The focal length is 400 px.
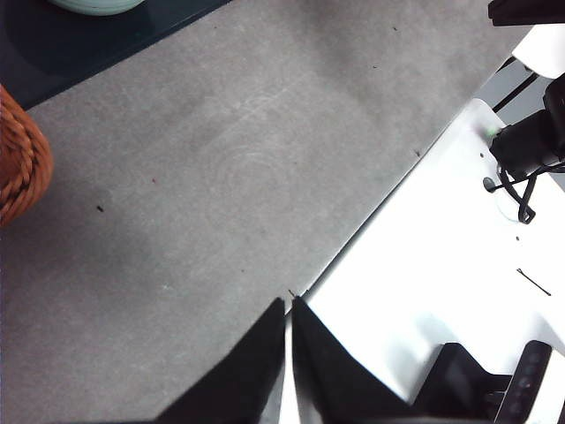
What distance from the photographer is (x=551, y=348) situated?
32.7 cm

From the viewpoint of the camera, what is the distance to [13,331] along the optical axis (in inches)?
9.56

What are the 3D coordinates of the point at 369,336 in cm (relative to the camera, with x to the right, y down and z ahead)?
(7.0, 10.7, 34.8)

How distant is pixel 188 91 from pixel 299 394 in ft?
0.96

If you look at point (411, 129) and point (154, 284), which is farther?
point (411, 129)

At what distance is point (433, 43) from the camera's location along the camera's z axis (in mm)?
507

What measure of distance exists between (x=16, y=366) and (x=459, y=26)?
0.60 m

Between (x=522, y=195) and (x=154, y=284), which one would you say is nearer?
(x=154, y=284)

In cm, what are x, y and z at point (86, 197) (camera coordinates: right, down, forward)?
(-14.1, -1.1, 28.2)

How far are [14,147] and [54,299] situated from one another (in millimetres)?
98

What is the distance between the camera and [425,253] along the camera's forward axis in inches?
15.84

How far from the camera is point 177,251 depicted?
0.30m

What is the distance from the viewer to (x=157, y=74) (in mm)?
332

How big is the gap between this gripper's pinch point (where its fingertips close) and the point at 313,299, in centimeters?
21.9

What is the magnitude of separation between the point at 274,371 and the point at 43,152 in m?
0.20

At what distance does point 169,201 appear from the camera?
0.31 m

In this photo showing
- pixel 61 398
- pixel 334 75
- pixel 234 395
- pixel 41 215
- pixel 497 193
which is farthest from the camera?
pixel 497 193

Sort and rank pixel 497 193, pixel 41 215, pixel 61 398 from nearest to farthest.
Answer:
pixel 61 398 → pixel 41 215 → pixel 497 193

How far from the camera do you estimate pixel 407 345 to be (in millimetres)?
363

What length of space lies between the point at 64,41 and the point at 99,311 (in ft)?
0.67

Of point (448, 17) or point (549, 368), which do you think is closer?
point (549, 368)

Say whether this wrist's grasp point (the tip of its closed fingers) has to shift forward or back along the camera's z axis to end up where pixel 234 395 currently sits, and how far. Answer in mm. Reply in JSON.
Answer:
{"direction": "back", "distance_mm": 51}

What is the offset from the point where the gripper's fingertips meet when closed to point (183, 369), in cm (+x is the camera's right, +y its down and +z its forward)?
(-7.4, 7.9, 15.5)

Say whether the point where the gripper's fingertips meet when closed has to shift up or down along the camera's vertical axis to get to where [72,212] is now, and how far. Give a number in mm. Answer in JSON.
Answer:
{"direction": "up", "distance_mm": 30}

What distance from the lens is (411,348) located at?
1.194 feet

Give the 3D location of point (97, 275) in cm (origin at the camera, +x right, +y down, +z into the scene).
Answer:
(-12.9, 4.2, 27.1)

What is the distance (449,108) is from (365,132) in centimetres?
14.1
